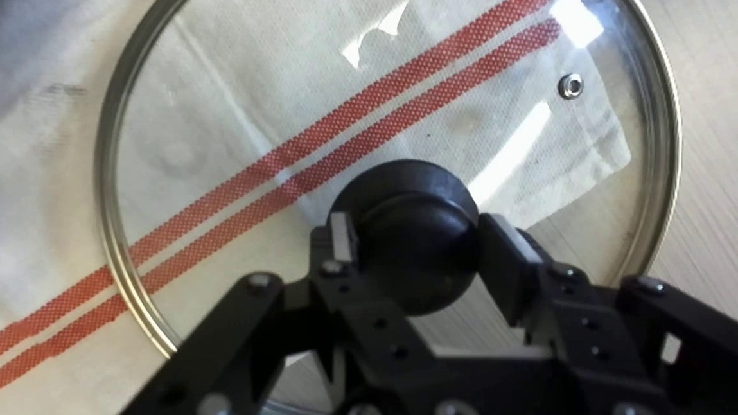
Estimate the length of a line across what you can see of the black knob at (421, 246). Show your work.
True size: about 5.9 cm
Edge pixels: (381, 164), (450, 304)
Size in pixels = sqrt((450 - 381)^2 + (304 - 164)^2) = 156 px
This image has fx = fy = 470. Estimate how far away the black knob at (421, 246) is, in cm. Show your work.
Distance from the camera = focal length * true size / size in pixels = 470 * 5.9 / 156 = 17.8 cm
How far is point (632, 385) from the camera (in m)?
0.079
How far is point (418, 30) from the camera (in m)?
0.193
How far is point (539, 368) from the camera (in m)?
0.094
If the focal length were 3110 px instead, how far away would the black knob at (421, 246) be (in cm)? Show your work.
Distance from the camera = focal length * true size / size in pixels = 3110 * 5.9 / 156 = 117.6 cm
